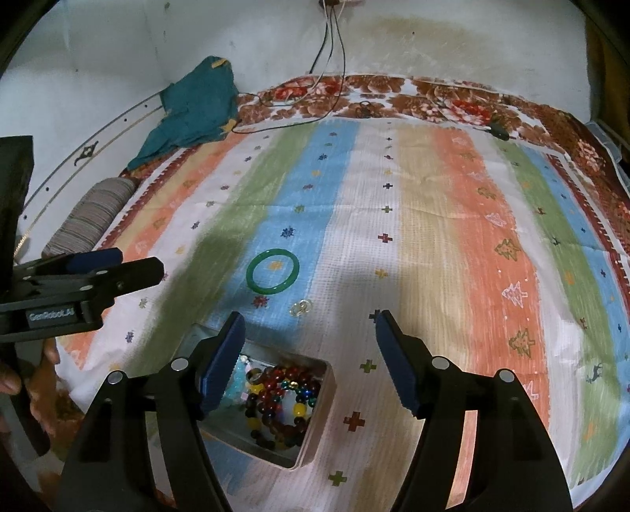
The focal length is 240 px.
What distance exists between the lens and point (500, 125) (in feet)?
1.664

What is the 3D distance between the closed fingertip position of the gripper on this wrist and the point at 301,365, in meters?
0.088

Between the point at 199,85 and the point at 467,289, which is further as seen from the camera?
the point at 199,85

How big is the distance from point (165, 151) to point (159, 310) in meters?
0.725

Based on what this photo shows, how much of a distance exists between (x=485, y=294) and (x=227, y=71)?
1213 mm

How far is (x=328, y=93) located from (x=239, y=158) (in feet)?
1.603

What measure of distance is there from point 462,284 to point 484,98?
81.4 centimetres

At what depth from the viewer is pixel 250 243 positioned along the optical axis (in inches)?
14.13

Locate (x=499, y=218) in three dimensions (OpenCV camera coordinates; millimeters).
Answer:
(298, -63, 304)

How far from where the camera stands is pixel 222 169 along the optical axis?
0.538 metres

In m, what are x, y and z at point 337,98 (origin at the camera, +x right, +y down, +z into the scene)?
(0.083, -0.568, 0.727)

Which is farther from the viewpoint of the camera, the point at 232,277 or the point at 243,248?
the point at 243,248

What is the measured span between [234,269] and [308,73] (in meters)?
0.905

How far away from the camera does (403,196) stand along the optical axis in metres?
0.365

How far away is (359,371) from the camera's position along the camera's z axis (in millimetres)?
216

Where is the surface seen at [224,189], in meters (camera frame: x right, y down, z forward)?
(-0.190, -0.144, 0.474)

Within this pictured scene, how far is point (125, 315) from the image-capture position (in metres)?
0.296

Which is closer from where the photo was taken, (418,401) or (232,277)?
(418,401)

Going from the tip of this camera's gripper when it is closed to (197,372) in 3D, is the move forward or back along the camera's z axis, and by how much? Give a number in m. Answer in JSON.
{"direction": "back", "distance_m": 0.058}

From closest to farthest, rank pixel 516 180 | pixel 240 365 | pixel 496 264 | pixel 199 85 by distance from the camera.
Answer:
1. pixel 240 365
2. pixel 496 264
3. pixel 516 180
4. pixel 199 85

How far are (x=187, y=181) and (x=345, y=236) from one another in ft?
1.486

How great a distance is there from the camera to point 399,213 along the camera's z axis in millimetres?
341

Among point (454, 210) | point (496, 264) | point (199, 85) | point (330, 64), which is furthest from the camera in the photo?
point (199, 85)

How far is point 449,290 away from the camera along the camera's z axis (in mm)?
253

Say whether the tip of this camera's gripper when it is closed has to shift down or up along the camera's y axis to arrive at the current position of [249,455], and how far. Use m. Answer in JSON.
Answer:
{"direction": "down", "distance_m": 0.101}

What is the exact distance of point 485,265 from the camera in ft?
0.864

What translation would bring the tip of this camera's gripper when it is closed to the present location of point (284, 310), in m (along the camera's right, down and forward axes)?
(-0.037, 0.025, 0.151)
